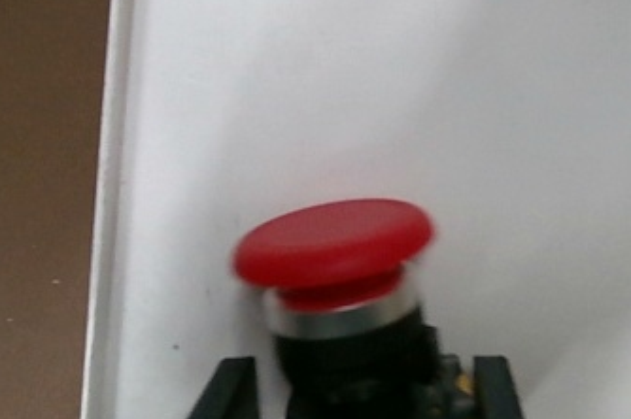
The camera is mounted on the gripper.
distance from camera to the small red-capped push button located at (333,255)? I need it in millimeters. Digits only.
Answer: 140
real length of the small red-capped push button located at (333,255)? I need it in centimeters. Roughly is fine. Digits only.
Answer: 4
